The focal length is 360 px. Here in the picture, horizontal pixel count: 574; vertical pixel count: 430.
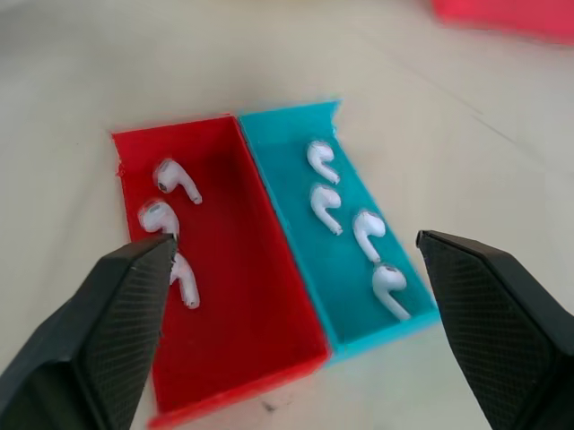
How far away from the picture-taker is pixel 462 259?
0.080m

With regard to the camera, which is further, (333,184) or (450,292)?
(333,184)

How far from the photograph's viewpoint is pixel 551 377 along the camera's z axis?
57 mm

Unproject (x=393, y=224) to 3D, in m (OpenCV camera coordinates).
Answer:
(0.077, 0.006, 0.245)

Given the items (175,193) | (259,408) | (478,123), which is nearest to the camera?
(259,408)

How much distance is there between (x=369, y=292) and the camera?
210 mm

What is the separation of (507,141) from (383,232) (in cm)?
17.9

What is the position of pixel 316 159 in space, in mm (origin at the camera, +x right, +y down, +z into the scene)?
(24, -41, 255)

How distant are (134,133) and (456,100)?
29.6cm

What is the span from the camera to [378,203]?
254mm

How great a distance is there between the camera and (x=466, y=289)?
3.07 inches

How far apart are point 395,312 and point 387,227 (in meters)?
0.060

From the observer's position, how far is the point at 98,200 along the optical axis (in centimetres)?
23.8

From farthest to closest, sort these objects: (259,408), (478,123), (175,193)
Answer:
(478,123)
(175,193)
(259,408)

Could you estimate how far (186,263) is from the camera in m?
0.208

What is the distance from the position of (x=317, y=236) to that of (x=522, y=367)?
0.171 m

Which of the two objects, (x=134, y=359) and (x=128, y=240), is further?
(x=128, y=240)

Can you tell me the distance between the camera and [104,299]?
6.3cm

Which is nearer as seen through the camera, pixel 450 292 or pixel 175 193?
pixel 450 292

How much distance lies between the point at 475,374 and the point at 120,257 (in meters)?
0.080

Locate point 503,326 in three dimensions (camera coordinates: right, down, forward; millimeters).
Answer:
(42, 21, 66)

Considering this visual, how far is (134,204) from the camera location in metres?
0.232
